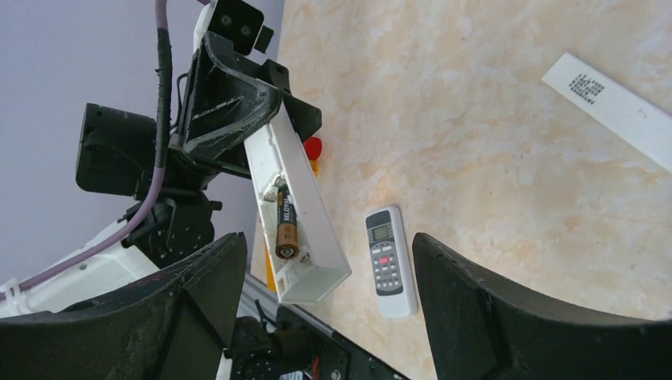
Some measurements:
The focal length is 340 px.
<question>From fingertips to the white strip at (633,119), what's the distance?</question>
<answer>approximately 0.268 meters</answer>
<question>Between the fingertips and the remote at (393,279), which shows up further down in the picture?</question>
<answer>the remote at (393,279)</answer>
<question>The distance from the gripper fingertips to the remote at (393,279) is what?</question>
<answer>approximately 0.284 meters</answer>
